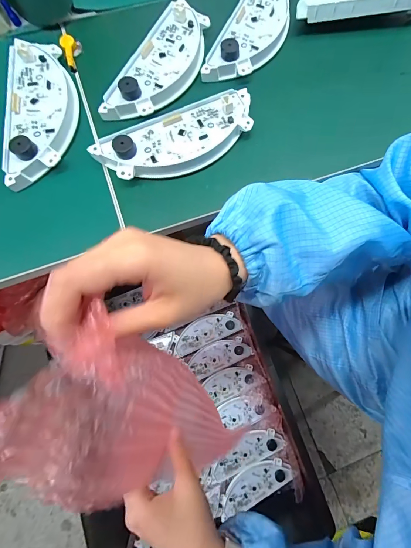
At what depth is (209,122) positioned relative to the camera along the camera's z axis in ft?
1.026

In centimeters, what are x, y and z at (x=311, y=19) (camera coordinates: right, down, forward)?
(13.3, -30.8, 32.7)

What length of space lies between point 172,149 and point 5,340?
0.759 meters

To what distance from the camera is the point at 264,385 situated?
0.631m

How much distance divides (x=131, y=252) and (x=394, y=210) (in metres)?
0.243

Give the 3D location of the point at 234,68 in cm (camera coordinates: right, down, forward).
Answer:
(4.0, -23.7, 32.8)

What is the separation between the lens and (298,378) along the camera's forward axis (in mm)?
955

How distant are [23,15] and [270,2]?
0.970 feet

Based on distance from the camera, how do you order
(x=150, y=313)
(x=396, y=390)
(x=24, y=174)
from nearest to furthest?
(x=150, y=313) < (x=396, y=390) < (x=24, y=174)

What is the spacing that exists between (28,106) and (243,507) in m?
0.770

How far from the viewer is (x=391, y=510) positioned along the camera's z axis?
212 mm

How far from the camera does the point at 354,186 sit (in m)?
0.262

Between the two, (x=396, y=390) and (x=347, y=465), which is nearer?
(x=396, y=390)

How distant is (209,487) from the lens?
0.614 metres

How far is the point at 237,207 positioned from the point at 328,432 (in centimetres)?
96.8

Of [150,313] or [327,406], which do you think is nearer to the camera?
[150,313]

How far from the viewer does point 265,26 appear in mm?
336

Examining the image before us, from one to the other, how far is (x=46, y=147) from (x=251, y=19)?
0.919ft

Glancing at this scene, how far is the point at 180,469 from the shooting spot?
11.72 inches

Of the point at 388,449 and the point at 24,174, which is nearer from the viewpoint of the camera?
the point at 388,449

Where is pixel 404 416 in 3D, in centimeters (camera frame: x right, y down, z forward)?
(20.4, 14.4, 25.4)

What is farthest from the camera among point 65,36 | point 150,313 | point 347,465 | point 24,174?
point 347,465

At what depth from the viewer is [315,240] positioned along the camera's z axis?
227 mm
